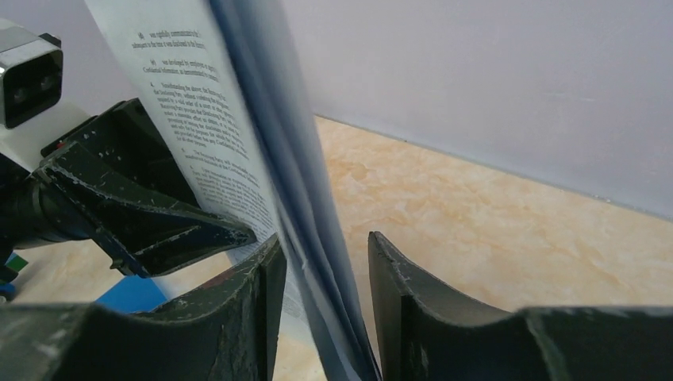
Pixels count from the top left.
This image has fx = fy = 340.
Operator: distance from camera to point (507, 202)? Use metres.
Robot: 0.360
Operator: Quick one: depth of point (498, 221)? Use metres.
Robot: 0.345
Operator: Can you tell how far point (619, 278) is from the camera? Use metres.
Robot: 0.273
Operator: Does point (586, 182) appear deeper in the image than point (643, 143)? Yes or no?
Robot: yes
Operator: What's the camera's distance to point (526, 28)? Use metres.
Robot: 0.306
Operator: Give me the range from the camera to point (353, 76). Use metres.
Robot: 0.519
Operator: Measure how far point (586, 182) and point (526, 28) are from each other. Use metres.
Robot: 0.168
